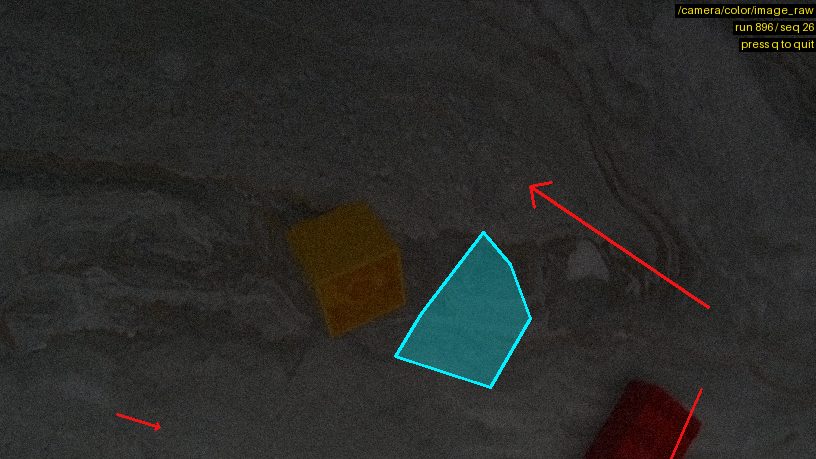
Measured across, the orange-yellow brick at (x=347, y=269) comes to 3.3 centimetres.
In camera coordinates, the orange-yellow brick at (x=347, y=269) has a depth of 20.2 centimetres.
